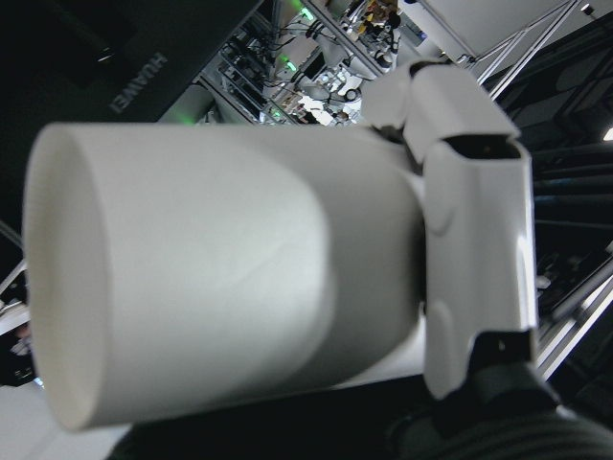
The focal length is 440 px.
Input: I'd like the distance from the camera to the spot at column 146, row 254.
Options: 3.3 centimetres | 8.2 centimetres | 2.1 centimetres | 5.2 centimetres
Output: 8.2 centimetres
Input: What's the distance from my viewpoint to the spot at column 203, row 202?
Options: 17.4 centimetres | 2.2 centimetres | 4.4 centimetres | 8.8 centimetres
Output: 8.8 centimetres
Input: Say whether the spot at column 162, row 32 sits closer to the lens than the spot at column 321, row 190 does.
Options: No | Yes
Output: No
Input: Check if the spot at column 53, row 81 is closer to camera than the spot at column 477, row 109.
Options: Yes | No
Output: No
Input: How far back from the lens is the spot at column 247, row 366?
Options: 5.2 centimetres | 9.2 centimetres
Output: 9.2 centimetres
